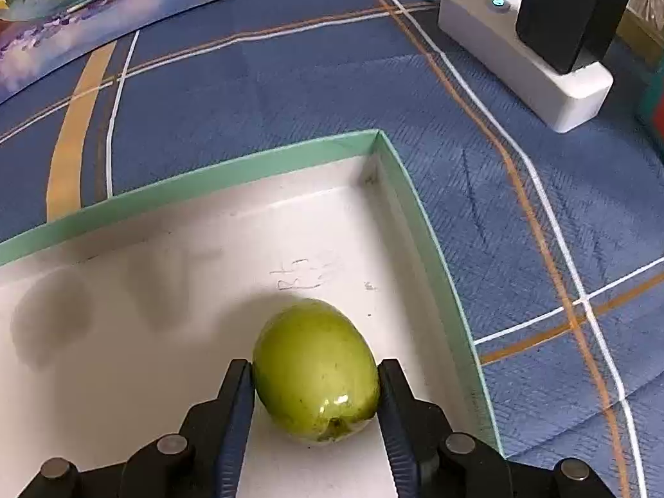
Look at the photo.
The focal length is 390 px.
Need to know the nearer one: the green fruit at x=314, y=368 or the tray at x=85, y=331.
The green fruit is nearer.

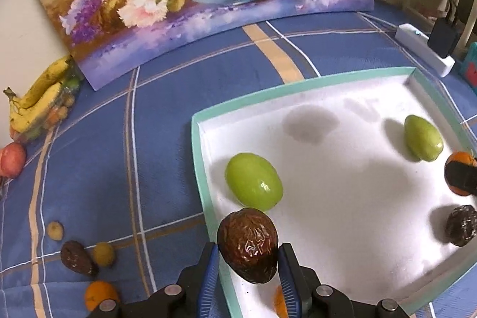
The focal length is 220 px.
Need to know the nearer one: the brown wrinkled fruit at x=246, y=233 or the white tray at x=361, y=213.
The brown wrinkled fruit is nearer.

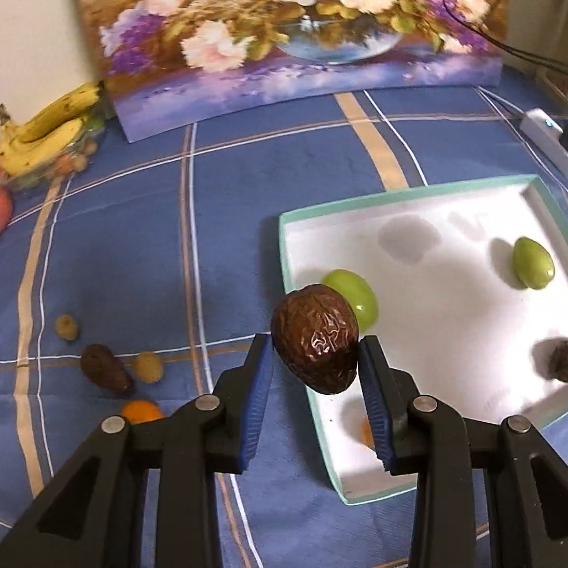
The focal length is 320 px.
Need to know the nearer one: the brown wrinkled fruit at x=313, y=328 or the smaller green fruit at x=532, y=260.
The brown wrinkled fruit is nearer.

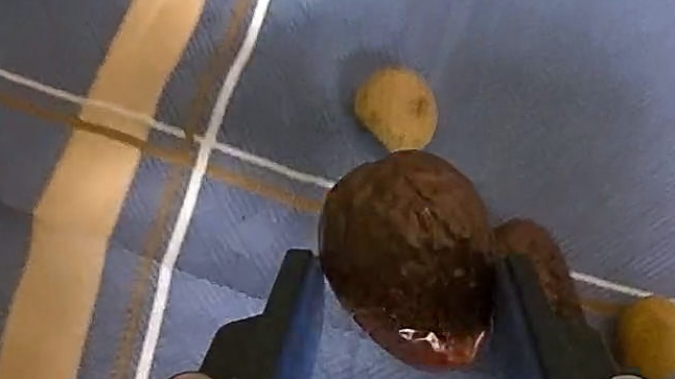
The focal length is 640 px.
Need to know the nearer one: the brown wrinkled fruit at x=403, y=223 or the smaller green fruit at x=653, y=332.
The brown wrinkled fruit is nearer.

